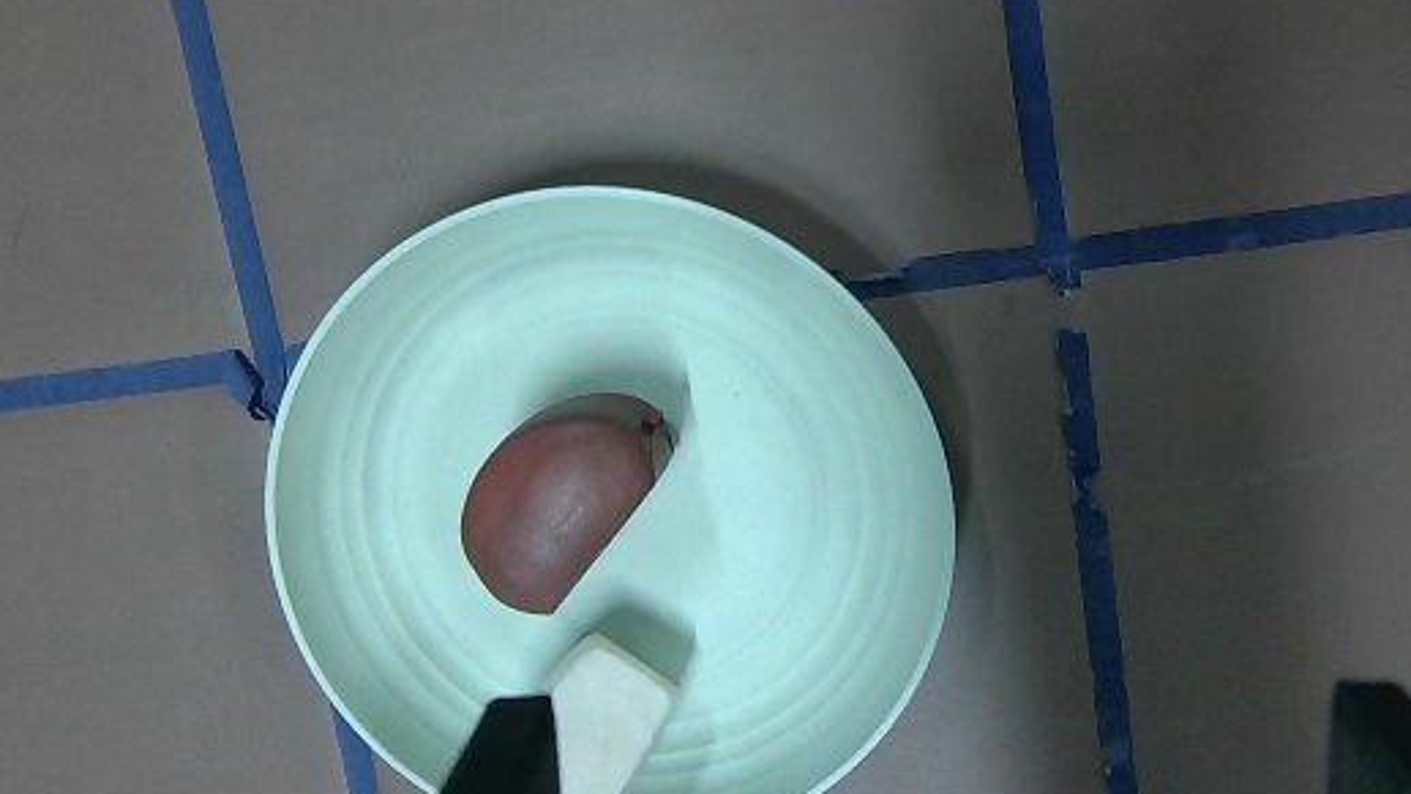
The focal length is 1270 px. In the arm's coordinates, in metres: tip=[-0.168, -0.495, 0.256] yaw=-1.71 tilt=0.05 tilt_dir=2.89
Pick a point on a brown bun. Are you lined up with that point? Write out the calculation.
Brown bun: pixel (560, 511)
Where the gripper would land: (887, 345)
Gap right in the image ≈ -0.093 m
Gap up in the image ≈ -0.038 m
Image right, in the arm's axes = (cos(yaw), sin(yaw)) = (cos(-1.71), sin(-1.71)) = (-0.139, -0.990)
Image up, in the arm's axes = (-sin(yaw), cos(yaw)) = (0.990, -0.139)
Move = gap right * image right + gap up * image up = -0.093 * (-0.139, -0.990) + (-0.038) * (0.990, -0.139) = (-0.025, 0.097) m
New position = tip + move = (-0.168, -0.495) + (-0.025, 0.097) = (-0.193, -0.398) m
Length of the move = sqrt((-0.025)^2 + 0.097^2) = 0.100 m
Lined up (within 0.02 m)? 0.100 >= 0.02, so no
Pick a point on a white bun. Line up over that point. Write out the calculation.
White bun: pixel (615, 721)
Where the gripper would land: (887, 345)
Gap right in the image ≈ -0.085 m
Gap up in the image ≈ -0.113 m
Image right, in the arm's axes = (cos(yaw), sin(yaw)) = (cos(-1.71), sin(-1.71)) = (-0.139, -0.990)
Image up, in the arm's axes = (-sin(yaw), cos(yaw)) = (0.990, -0.139)
Move = gap right * image right + gap up * image up = -0.085 * (-0.139, -0.990) + (-0.113) * (0.990, -0.139) = (-0.100, 0.100) m
New position = tip + move = (-0.168, -0.495) + (-0.100, 0.100) = (-0.268, -0.395) m
Length of the move = sqrt((-0.100)^2 + 0.100^2) = 0.141 m
Already lined up (within 0.02 m)? 0.141 >= 0.02, so no
